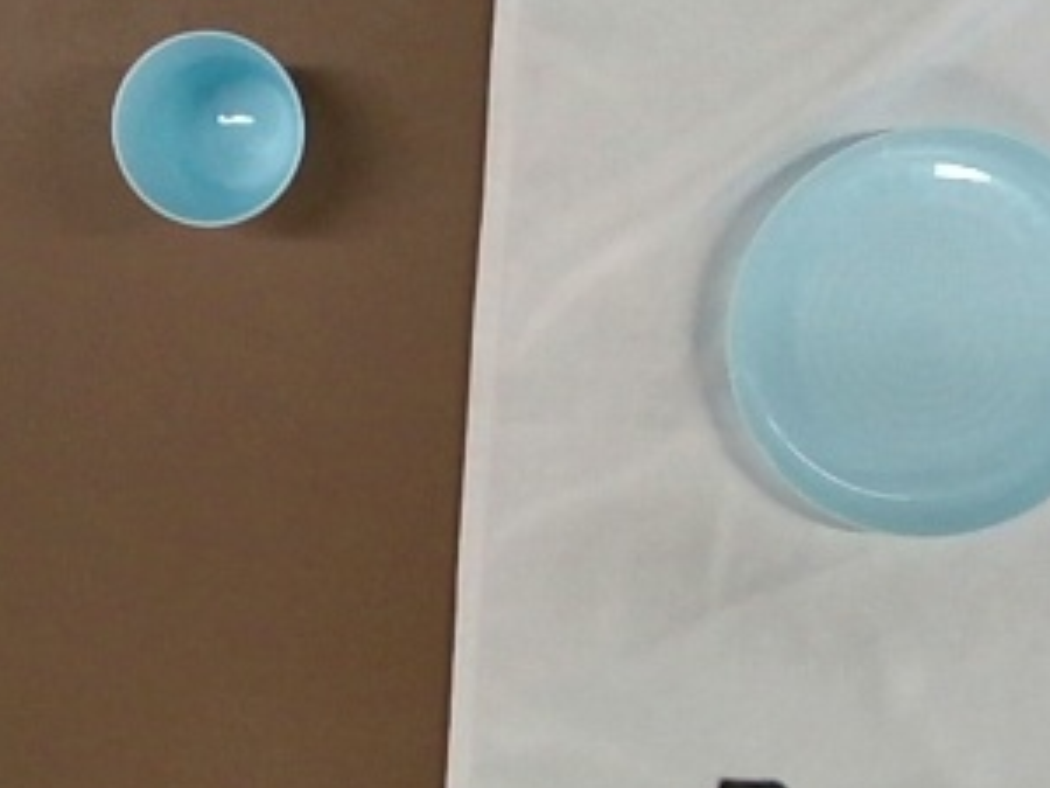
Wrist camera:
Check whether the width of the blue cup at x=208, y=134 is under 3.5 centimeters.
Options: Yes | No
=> No
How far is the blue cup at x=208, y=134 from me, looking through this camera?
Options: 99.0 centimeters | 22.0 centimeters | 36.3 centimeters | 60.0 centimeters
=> 60.0 centimeters
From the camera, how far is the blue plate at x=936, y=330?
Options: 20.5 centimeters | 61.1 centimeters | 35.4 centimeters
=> 61.1 centimeters
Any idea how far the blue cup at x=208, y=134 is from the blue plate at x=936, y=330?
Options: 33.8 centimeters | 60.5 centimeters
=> 33.8 centimeters
